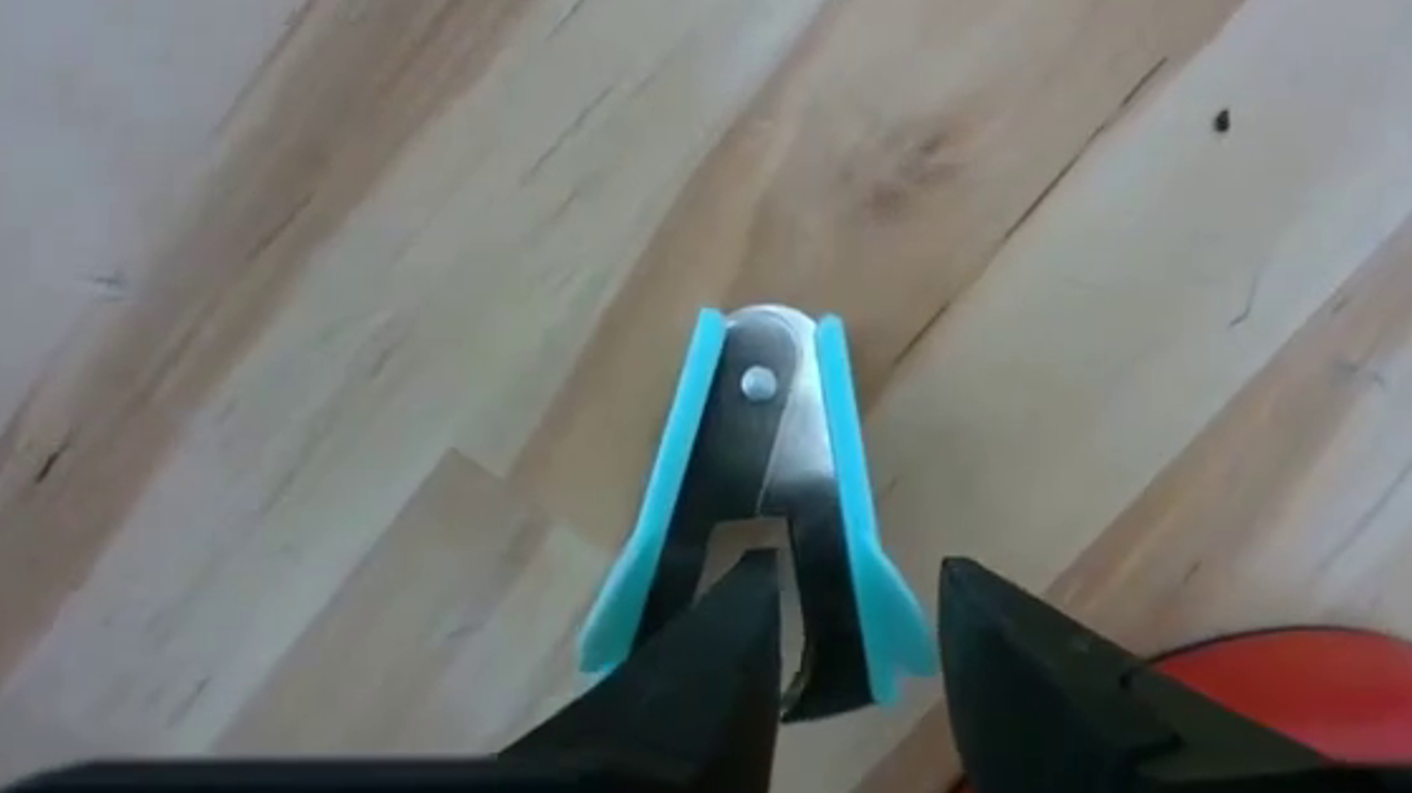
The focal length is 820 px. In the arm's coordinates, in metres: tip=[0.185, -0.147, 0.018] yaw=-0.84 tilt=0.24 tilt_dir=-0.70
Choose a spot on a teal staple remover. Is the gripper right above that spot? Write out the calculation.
Teal staple remover: pixel (761, 453)
Where the gripper would land: (863, 590)
Error right in the image ≈ -0.012 m
Error up in the image ≈ 0.019 m
Image right, in the arm's axes = (cos(yaw), sin(yaw)) = (cos(-0.84), sin(-0.84)) = (0.667, -0.745)
Image up, in the arm's axes = (-sin(yaw), cos(yaw)) = (0.745, 0.667)
Move = error right * image right + error up * image up = -0.012 * (0.667, -0.745) + 0.019 * (0.745, 0.667) = (0.006, 0.022) m
Target = tip + move = (0.185, -0.147) + (0.006, 0.022) = (0.191, -0.125) m
Distance to move = sqrt(0.006^2 + 0.022^2) = 0.023 m
Lined up (within 0.02 m)? 0.023 >= 0.02, so no
